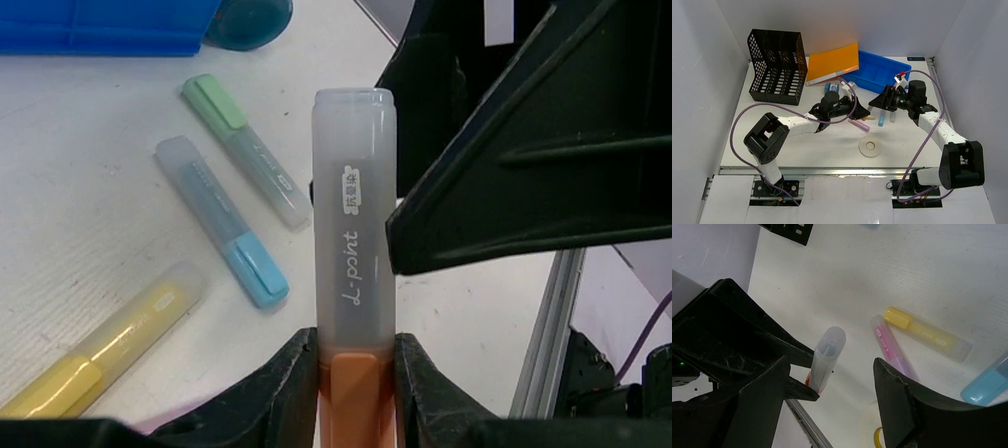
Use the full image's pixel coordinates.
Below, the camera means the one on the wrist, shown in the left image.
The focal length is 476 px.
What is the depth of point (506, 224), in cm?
11.4
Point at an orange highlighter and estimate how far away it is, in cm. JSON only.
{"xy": [351, 225], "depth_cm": 13.4}
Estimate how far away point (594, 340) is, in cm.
52.7
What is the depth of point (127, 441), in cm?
4.0
